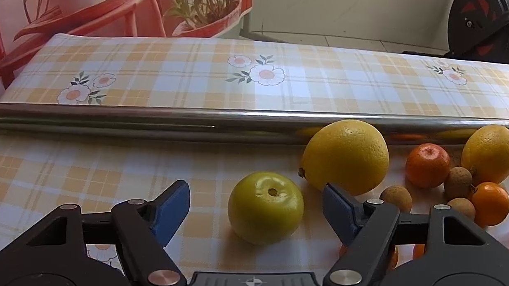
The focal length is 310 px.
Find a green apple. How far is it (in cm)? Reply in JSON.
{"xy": [265, 207], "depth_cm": 16.2}
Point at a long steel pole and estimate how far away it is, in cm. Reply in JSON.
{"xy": [177, 116], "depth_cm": 24.4}
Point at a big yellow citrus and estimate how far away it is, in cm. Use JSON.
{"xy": [347, 157], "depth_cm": 19.5}
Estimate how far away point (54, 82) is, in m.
0.309
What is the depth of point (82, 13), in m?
0.516
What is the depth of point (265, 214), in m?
0.161
